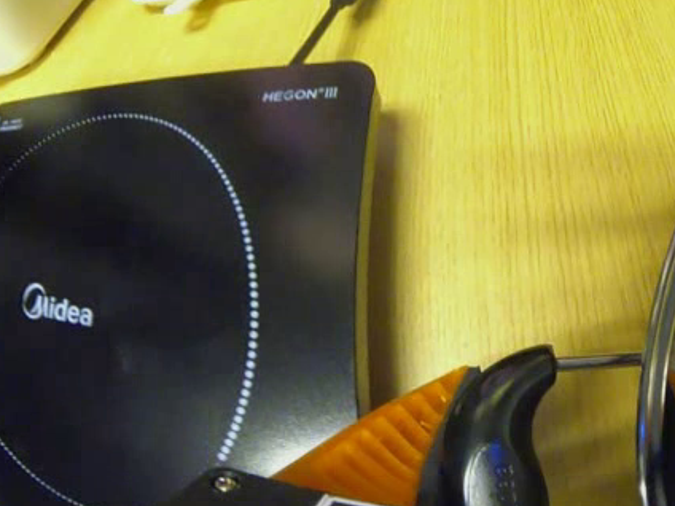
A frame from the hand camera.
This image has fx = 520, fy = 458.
the spot at column 177, row 21 depth ... 329 millimetres
estimated depth of the spot at column 217, row 158 ... 202 millimetres
measured distance the spot at column 656, row 239 to the spot at column 217, row 158 ... 189 millimetres
relative depth the spot at column 144, row 86 wrt the spot at column 273, row 217 ... 48 millimetres
the spot at column 656, row 239 vs the spot at column 653, row 377 farther ... the spot at column 656, row 239
